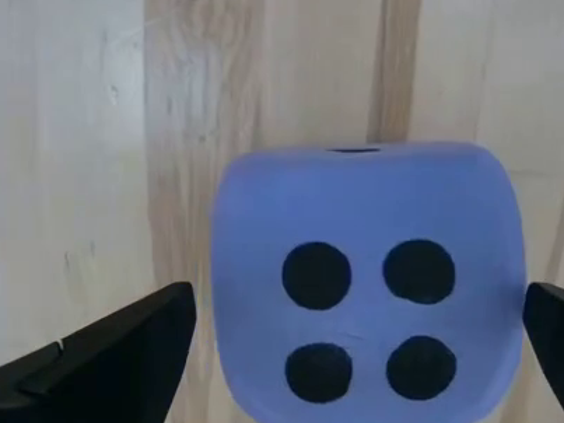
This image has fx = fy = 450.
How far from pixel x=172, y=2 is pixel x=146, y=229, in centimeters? 9.1 cm
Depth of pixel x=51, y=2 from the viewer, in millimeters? 184 mm
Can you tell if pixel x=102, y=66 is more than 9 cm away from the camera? Yes
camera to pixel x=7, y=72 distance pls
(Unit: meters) 0.192 m
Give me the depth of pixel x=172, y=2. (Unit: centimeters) 17.9 cm
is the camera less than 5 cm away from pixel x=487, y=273 No
